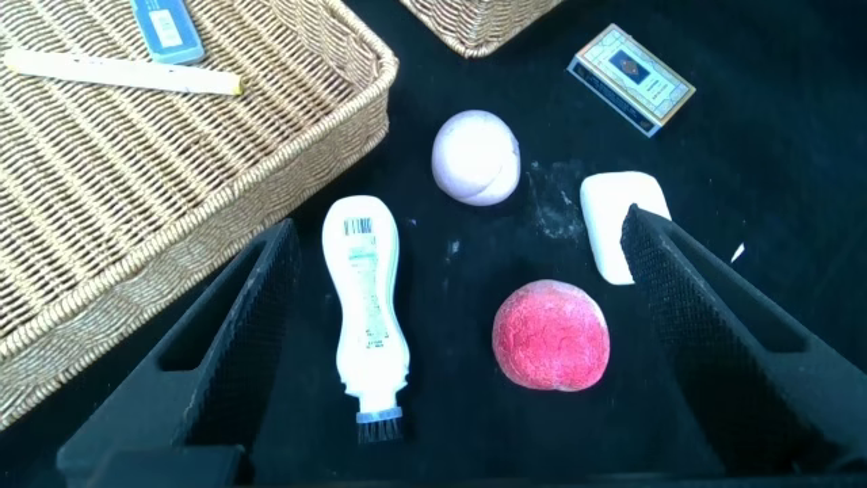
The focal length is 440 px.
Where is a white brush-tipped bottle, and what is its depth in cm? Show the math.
Position in the image: (359, 229)
Opposite edges: (355, 197), (384, 440)
Size in pixels = √((384 − 355)² + (440 − 197)²) = 245 px
Real size ≈ 14.5 cm
Distance from the camera = focal length × real size / size in pixels = 440 × 14.5 / 245 = 26.0 cm
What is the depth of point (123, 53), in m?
0.32
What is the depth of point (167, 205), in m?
0.29
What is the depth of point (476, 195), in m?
0.31
